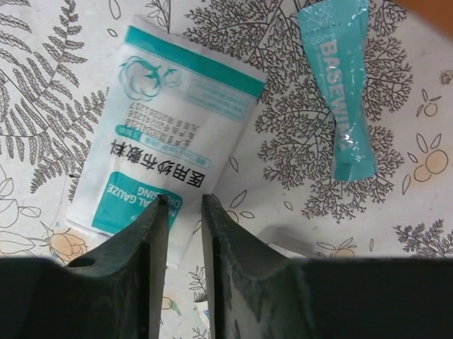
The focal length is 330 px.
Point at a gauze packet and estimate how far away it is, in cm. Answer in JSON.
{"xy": [165, 137], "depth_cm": 14.3}
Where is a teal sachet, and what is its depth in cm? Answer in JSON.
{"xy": [342, 83], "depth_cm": 12.5}
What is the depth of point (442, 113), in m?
0.14
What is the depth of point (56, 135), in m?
0.14
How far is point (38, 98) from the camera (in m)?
0.14
